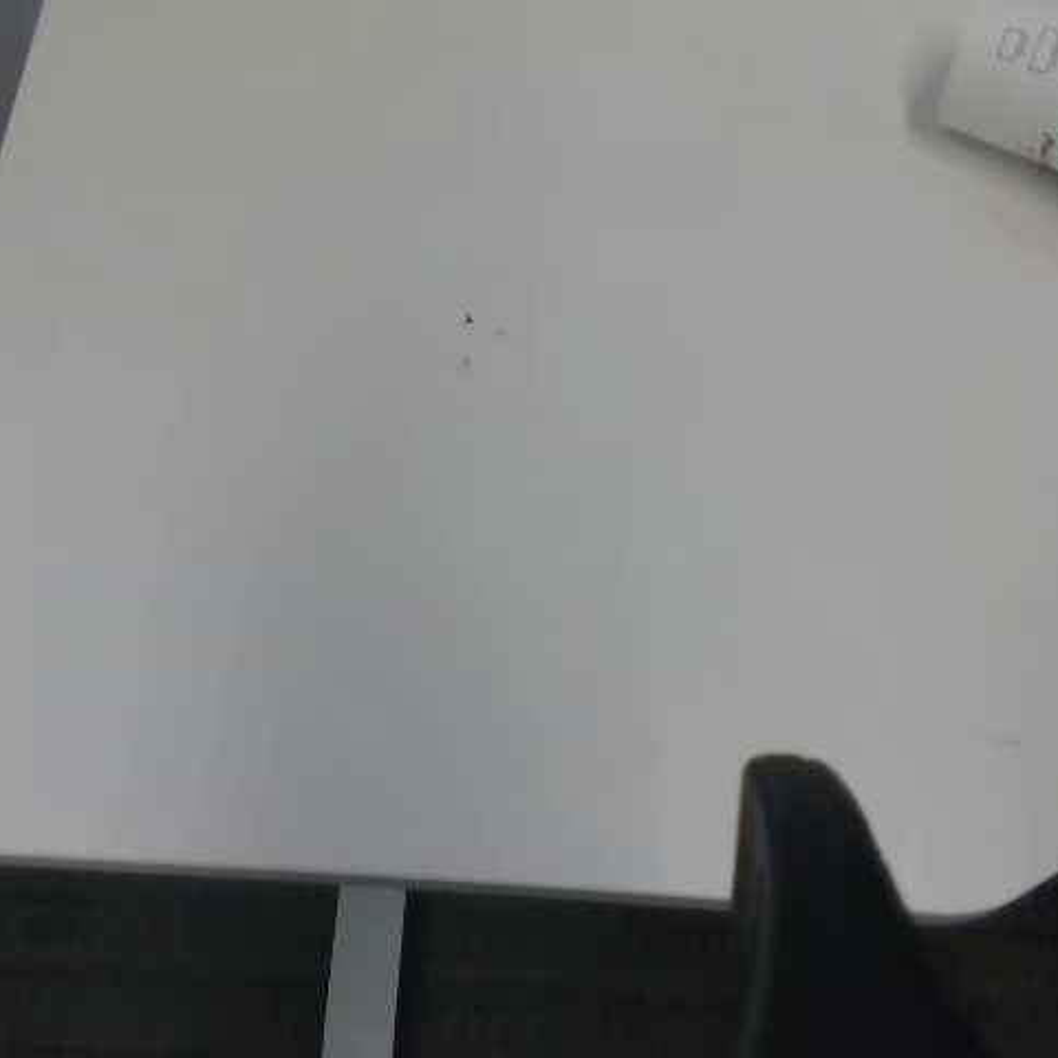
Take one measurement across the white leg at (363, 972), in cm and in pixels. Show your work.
Physical span ≈ 6.0 cm
Opposite edges: (331, 970), (397, 976)
Span in the image = sqrt((397 - 331)^2 + (976 - 970)^2) = 66 px
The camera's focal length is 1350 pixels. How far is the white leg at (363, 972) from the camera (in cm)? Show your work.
Depth = focal length * physical span / span in the image = 1350 * 6.0 / 66 = 122.7 cm
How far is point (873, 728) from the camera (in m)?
0.485
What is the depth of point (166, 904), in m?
1.281
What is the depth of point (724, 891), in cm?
46.1
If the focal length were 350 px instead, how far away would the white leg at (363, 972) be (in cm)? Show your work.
Depth = focal length * physical span / span in the image = 350 * 6.0 / 66 = 31.8 cm
